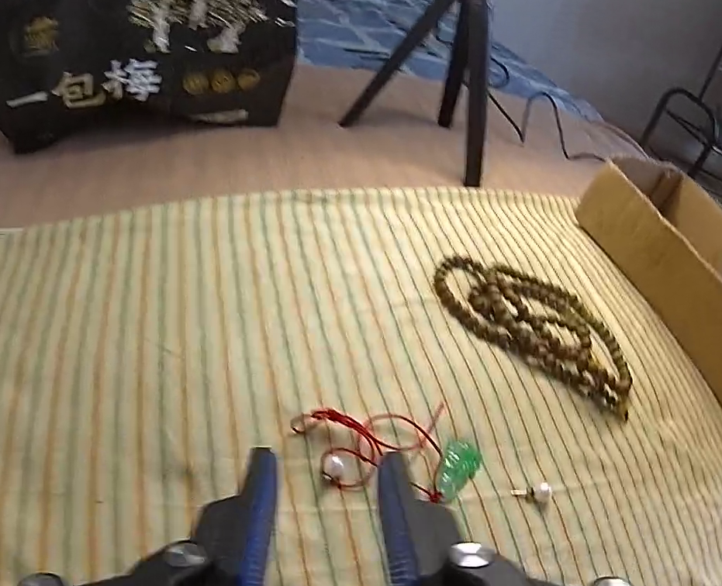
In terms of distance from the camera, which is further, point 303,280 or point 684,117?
point 684,117

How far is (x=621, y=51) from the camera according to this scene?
1688mm

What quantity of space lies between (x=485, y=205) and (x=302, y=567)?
282mm

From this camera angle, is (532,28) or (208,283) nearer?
(208,283)

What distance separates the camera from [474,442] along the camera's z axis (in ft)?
0.65

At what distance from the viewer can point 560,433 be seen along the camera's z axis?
212mm

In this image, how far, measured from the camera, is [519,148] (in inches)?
18.26

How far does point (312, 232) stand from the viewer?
27.1 cm

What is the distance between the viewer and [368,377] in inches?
8.27

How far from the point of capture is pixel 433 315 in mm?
248

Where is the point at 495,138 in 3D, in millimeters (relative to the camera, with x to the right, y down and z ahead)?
(141, -162, 467)

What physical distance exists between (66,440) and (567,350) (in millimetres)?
243

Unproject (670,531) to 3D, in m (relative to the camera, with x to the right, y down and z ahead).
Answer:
(0.163, 0.115, 0.185)

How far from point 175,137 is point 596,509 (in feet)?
1.17

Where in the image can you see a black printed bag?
[144, 49]

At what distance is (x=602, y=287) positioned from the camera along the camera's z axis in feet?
1.02

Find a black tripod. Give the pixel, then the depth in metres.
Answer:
(476, 79), 0.340 metres

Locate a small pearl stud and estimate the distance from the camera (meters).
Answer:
(538, 492), 0.182 meters

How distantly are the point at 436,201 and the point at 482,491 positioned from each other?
0.674 ft

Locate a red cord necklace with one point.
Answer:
(358,432)

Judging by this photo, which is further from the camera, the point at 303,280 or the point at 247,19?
the point at 247,19

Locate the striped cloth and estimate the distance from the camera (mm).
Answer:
(9, 357), 166 mm

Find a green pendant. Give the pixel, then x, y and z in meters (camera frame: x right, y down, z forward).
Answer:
(456,466), at (0.040, 0.071, 0.186)
